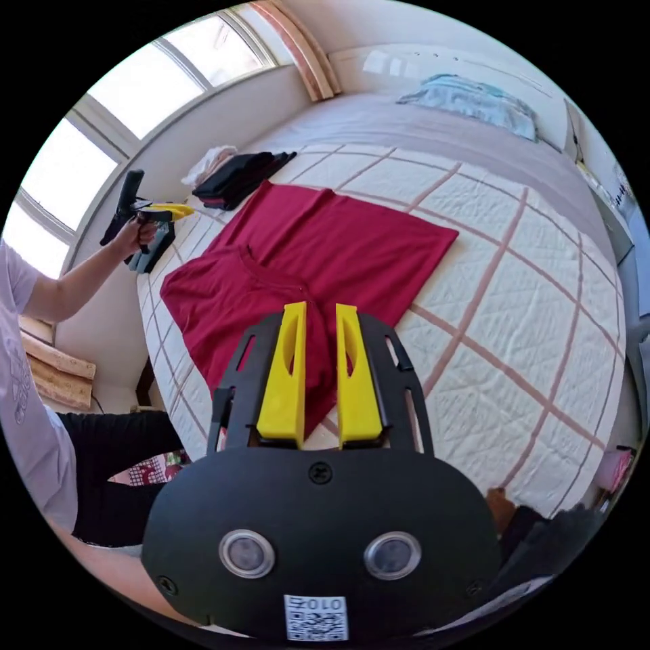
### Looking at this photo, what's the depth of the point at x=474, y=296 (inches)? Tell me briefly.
The camera is 8.2 inches from the point at x=474, y=296.

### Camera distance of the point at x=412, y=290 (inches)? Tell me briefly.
Roughly 9.3 inches from the viewpoint.

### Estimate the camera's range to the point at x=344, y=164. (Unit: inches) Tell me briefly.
It's roughly 15.1 inches from the lens.

